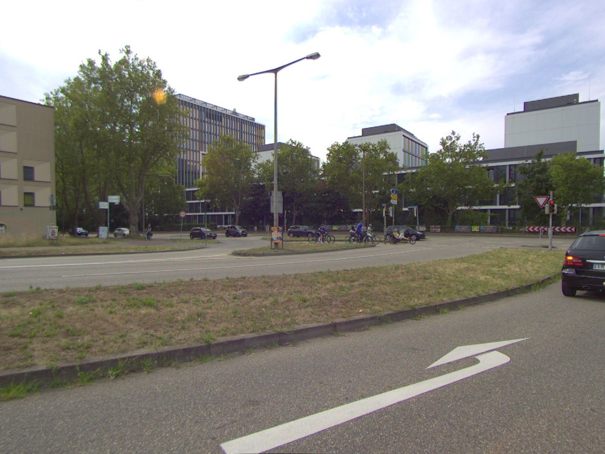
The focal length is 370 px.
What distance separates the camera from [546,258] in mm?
16058

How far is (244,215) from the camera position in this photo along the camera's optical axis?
66333 mm

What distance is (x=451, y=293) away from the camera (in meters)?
8.40

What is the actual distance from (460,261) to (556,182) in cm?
3798

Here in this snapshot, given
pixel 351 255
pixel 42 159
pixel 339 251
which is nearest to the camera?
pixel 351 255

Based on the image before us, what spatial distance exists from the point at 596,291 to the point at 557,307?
9.98ft

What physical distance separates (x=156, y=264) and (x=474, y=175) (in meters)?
42.7

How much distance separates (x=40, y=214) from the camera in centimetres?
4069

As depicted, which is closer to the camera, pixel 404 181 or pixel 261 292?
pixel 261 292

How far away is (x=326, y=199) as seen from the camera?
58350 mm

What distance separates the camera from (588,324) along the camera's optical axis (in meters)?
6.46

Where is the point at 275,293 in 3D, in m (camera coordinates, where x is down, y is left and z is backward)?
(1.23, 0.52, -7.10)

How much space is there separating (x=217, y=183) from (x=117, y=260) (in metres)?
52.3

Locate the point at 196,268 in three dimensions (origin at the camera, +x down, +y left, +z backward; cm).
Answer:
(126, 333, -1154)

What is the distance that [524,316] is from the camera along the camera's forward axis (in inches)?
276

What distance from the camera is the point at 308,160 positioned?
189ft

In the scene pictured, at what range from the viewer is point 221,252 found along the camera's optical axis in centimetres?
2022

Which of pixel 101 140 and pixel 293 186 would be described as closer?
pixel 101 140

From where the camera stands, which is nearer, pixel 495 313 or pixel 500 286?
pixel 495 313

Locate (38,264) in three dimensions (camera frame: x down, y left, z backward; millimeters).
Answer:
(1259, 9241, -12504)

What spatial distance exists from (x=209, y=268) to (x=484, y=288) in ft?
25.3

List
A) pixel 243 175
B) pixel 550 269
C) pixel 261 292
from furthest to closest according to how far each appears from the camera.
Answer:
pixel 243 175 → pixel 550 269 → pixel 261 292

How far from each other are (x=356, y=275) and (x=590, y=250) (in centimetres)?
538
